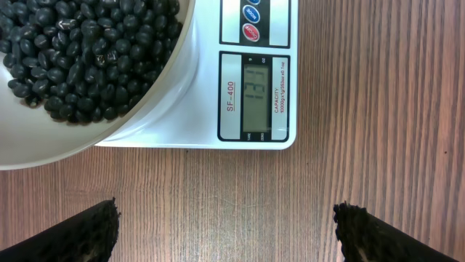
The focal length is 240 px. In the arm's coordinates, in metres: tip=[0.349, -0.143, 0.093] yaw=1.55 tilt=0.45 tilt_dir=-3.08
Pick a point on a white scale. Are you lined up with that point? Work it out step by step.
White scale: at (233, 112)
Spot straight below the gripper: (236, 171)
Offset right in the image ≈ -0.003 m
Offset up in the image ≈ 0.048 m
Image right, in the arm's axes = (cos(yaw), sin(yaw)) = (cos(1.55), sin(1.55)) = (0.021, 1.000)
Image up, in the arm's axes = (-sin(yaw), cos(yaw)) = (-1.000, 0.021)
Move = offset right × image right + offset up × image up = -0.003 × (0.021, 1.000) + 0.048 × (-1.000, 0.021) = (-0.048, -0.002) m
Target = tip + move = (0.349, -0.143) + (-0.048, -0.002) = (0.301, -0.145) m
Length of the move = √((-0.048)² + (-0.002)²) = 0.048 m
Lined up (within 0.02 m)? 0.048 ≥ 0.02, so no
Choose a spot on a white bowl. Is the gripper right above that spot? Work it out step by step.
White bowl: at (39, 140)
Spot straight below the gripper: (236, 171)
Offset right in the image ≈ -0.110 m
Offset up in the image ≈ 0.027 m
Image right, in the arm's axes = (cos(yaw), sin(yaw)) = (cos(1.55), sin(1.55)) = (0.021, 1.000)
Image up, in the arm's axes = (-sin(yaw), cos(yaw)) = (-1.000, 0.021)
Move = offset right × image right + offset up × image up = -0.110 × (0.021, 1.000) + 0.027 × (-1.000, 0.021) = (-0.029, -0.109) m
Target = tip + move = (0.349, -0.143) + (-0.029, -0.109) = (0.320, -0.252) m
Length of the move = √((-0.029)² + (-0.109)²) = 0.113 m
Lined up (within 0.02 m)? 0.113 ≥ 0.02, so no
